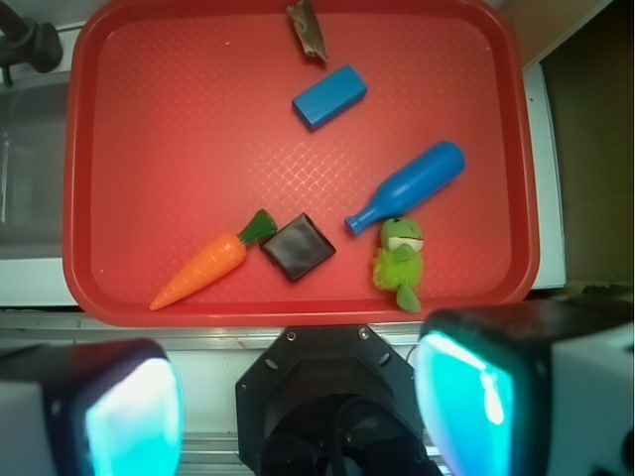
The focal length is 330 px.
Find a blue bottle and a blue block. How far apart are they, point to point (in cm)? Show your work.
Blue bottle: at (407, 187), depth ≈ 26.4 cm
Blue block: at (329, 96), depth ≈ 27.9 cm
Difference in the image plane ≈ 10.2 cm
Depth difference = 27.9 − 26.4 = 1.5 cm
Total distance = √(difference in the image plane² + depth difference²) = √(10.2² + 1.5²) = 10.3 cm
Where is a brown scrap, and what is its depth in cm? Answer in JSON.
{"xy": [309, 30], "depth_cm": 28.4}
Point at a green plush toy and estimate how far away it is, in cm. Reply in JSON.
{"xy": [399, 260], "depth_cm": 25.0}
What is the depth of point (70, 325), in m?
0.285
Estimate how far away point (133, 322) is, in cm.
26.7
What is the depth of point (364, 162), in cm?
28.8
